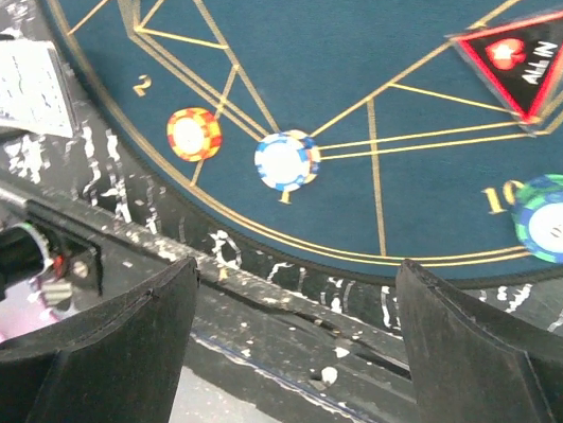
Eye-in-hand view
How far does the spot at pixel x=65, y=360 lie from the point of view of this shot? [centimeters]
around 6.7 cm
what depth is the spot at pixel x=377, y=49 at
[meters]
around 0.245 m
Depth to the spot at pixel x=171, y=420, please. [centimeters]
around 51.3 cm
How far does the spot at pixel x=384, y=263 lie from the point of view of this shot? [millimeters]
around 292 mm
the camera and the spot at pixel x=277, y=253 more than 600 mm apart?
no
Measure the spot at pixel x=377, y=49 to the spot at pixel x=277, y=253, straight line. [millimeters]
around 170 mm
